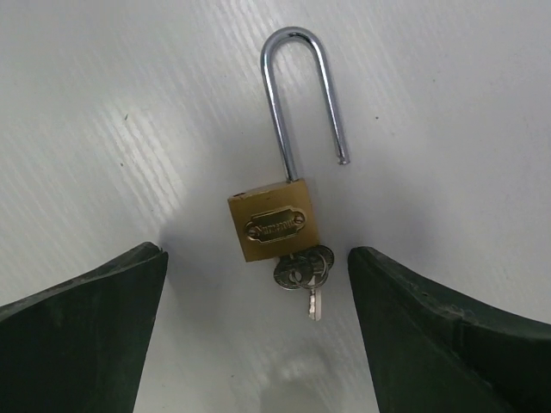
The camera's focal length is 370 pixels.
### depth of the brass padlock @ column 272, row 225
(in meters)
0.136 meters

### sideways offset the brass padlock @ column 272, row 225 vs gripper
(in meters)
Right by 0.006 meters

